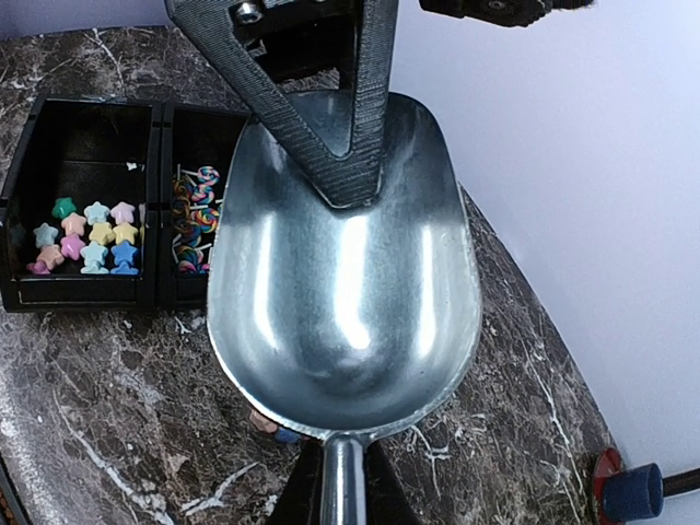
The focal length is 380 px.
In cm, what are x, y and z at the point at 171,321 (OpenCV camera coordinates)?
(-13.8, 4.7, 28.3)

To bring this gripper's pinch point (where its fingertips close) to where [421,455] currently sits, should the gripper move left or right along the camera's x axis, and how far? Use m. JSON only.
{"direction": "right", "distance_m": 0.080}

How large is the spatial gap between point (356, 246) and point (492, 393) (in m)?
0.387

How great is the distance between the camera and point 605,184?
0.476 metres

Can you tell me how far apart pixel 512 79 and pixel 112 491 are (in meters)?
0.737

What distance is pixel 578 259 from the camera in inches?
21.30

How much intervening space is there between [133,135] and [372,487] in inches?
13.76

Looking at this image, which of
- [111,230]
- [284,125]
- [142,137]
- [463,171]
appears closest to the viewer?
[284,125]

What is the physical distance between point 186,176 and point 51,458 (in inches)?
11.13

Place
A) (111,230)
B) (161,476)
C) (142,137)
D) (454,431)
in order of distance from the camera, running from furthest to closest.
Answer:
(454,431)
(142,137)
(111,230)
(161,476)

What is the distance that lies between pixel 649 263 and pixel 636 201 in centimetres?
9.9

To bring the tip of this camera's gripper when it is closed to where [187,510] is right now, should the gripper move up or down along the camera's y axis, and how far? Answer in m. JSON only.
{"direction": "down", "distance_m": 0.126}

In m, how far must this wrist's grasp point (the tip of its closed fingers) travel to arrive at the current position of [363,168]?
0.084

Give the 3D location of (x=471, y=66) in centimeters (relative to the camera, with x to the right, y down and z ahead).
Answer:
(23.8, -35.5, 58.3)

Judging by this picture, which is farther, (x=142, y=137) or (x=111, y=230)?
(x=142, y=137)

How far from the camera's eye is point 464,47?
1.902ft

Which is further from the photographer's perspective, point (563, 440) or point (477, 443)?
point (563, 440)

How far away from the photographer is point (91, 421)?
21.2 cm

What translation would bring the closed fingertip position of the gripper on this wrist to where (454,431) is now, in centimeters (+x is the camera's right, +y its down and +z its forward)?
(12.2, 12.8, 26.7)

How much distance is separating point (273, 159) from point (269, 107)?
0.020 meters

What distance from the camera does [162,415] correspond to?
242 millimetres

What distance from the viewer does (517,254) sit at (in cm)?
62.3

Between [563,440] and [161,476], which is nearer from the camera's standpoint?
[161,476]

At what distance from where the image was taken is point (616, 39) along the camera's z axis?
1.274 ft

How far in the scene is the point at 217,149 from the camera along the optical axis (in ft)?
1.172

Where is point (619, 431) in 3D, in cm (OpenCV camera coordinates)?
(53.3, 32.1, 52.5)

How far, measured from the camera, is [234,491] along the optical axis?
0.780 feet
